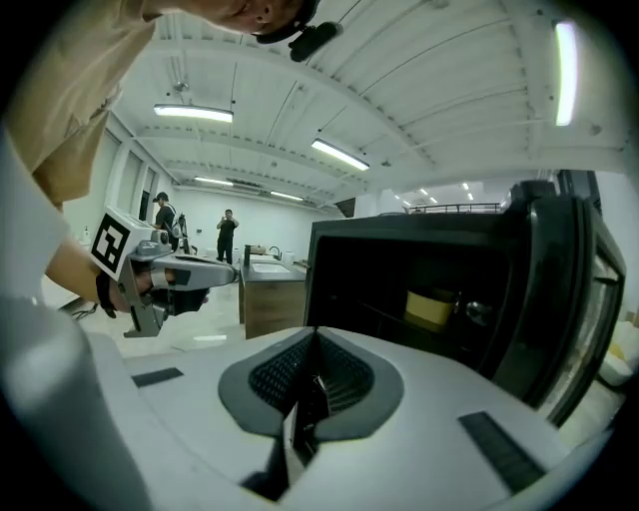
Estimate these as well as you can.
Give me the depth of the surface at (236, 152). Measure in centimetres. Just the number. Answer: 296.6
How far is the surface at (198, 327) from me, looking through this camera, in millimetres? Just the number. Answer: 1316
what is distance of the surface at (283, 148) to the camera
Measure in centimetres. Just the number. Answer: 284.3
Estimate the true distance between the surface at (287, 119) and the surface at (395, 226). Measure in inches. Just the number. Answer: 112.2
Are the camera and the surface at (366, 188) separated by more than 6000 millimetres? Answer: nope
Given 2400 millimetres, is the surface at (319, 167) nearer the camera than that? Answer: nope
